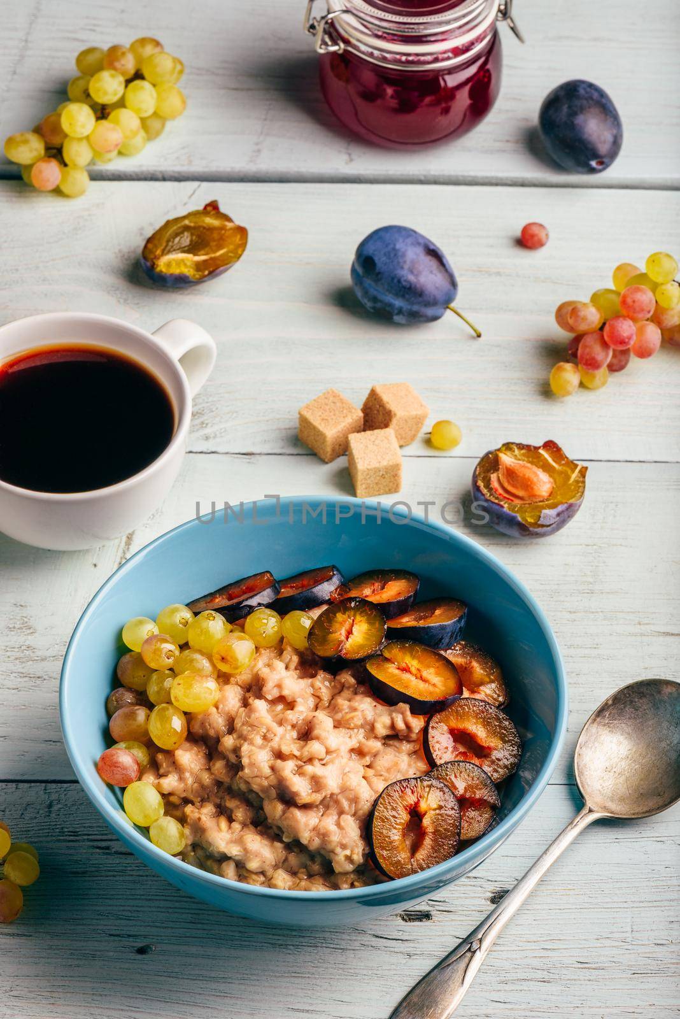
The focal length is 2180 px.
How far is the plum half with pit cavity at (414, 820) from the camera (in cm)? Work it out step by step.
Endpoints: (414, 777), (414, 874)
Actual span ~ 3.0 cm
Span in pixels = 874 - 777 = 97 px
Distance from the camera = focal length * actual span / span in pixels = 2180 * 3.0 / 97 = 67.4 cm
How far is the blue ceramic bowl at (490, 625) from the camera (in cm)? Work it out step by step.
Endpoints: (60, 710), (567, 710)
Actual span ~ 16.9 cm
Span in pixels = 567 - 60 = 507 px
Distance from the camera = focal length * actual span / span in pixels = 2180 * 16.9 / 507 = 72.7 cm
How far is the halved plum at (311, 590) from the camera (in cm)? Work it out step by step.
Endpoints: (271, 603), (342, 577)
Actual span ~ 2.6 cm
Span in pixels = sqrt((342 - 271)**2 + (603 - 577)**2) = 76 px
Distance from the camera = focal length * actual span / span in pixels = 2180 * 2.6 / 76 = 74.6 cm
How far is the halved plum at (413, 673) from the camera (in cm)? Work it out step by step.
Endpoints: (367, 660), (460, 696)
Actual span ~ 3.3 cm
Span in pixels = sqrt((460 - 367)**2 + (696 - 660)**2) = 100 px
Distance from the camera = focal length * actual span / span in pixels = 2180 * 3.3 / 100 = 71.9 cm
